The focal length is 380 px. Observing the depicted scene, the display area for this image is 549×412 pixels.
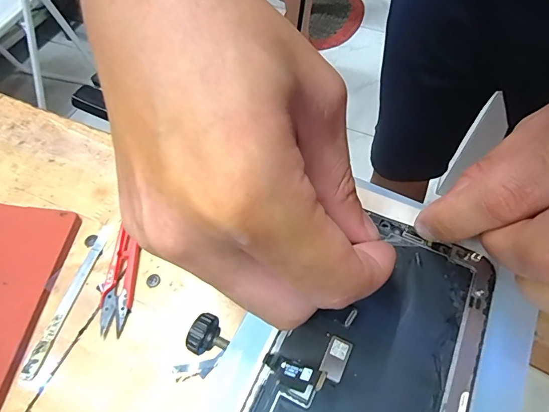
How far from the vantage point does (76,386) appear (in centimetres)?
27.2

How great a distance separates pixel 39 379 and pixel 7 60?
60.14 inches

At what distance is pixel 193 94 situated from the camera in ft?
0.33

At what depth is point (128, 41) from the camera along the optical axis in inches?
4.38

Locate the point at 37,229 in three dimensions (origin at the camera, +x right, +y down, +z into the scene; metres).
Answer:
(-0.209, 0.021, 0.335)

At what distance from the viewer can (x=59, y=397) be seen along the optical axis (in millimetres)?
268

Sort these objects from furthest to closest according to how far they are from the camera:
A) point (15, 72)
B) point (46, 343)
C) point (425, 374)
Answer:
point (15, 72), point (46, 343), point (425, 374)

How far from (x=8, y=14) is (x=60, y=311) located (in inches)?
41.63

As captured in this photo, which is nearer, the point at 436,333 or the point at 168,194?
the point at 168,194

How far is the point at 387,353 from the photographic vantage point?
14.9 cm

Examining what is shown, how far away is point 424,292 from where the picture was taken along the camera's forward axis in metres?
0.16

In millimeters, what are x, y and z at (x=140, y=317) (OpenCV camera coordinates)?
(-106, 87, 299)

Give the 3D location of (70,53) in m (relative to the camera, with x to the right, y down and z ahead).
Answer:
(-0.802, -0.599, 1.492)

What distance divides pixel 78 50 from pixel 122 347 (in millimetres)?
1563

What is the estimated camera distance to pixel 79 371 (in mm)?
277

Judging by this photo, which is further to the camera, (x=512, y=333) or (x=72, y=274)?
(x=72, y=274)

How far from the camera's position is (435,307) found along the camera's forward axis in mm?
159

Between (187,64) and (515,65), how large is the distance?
0.42 meters

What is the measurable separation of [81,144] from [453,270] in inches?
14.51

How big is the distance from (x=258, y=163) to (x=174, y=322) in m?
0.24

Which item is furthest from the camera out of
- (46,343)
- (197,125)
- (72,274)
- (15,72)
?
(15,72)

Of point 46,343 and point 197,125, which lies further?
point 46,343

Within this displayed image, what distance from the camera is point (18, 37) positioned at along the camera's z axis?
4.528 ft
